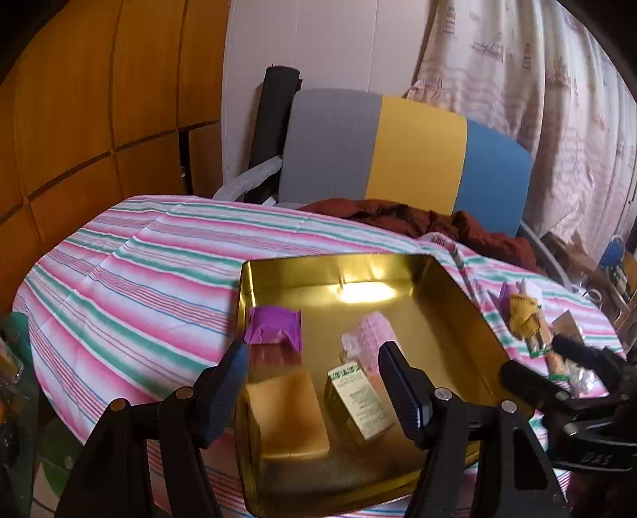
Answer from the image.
Query: Give me the range from the camera to the gold metal tray at pixel (457, 302). Use centimetres. Answer in a sentence. Write "skip" for anything that's not in the picture.
Result: The gold metal tray at pixel (457, 302) has a depth from the camera of 28.5 centimetres.
Query: How far apart are the spot at pixel (495, 175) and the purple packet at pixel (275, 328) in real space, point to point (centimetres)? Answer in a sentence. Write "skip" for anything that's not in the picture.
Result: The distance separating the spot at pixel (495, 175) and the purple packet at pixel (275, 328) is roughly 108.1 centimetres.
Query: farther from camera: the small green-and-white box than the spot at pixel (276, 432)? Write "skip" for anything that's not in the picture.
Result: yes
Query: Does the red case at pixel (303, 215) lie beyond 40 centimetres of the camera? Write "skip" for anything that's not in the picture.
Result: skip
Query: What distance separates the spot at pixel (407, 209) from the camera (centimetres)? Answer in a sentence.
Result: The distance from the camera to the spot at pixel (407, 209) is 67.6 centimetres.
Query: What is the depth value of the spot at pixel (156, 143) (centimetres)? Answer in a sentence.
Result: In camera coordinates, the spot at pixel (156, 143) has a depth of 75.3 centimetres.
